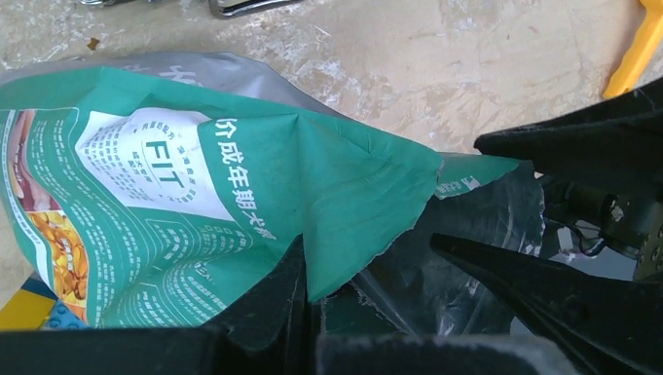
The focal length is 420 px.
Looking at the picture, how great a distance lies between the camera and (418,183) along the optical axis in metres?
0.130

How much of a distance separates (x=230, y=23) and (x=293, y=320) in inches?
14.88

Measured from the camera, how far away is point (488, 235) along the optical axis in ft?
0.665

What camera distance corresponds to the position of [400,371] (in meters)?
0.032

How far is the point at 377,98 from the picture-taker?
46.0 cm

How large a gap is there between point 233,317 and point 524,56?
517mm

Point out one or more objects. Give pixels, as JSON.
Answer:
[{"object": "teal dog-food bag", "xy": [181, 190]}]

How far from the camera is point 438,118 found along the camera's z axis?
0.488 metres

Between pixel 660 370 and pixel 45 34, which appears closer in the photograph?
pixel 660 370

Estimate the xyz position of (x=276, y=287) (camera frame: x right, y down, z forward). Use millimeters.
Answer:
(-12, 23, 96)

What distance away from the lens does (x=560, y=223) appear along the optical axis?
41.3 cm

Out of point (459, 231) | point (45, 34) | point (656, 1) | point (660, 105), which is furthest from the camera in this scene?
point (656, 1)

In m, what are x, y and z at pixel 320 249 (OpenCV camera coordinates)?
(-0.003, 0.016, 0.110)

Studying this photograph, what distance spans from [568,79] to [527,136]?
1.392ft

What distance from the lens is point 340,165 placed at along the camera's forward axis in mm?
130

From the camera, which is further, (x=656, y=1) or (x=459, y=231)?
(x=656, y=1)

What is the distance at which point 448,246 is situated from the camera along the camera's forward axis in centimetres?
17.5

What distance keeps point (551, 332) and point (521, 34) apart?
0.438m
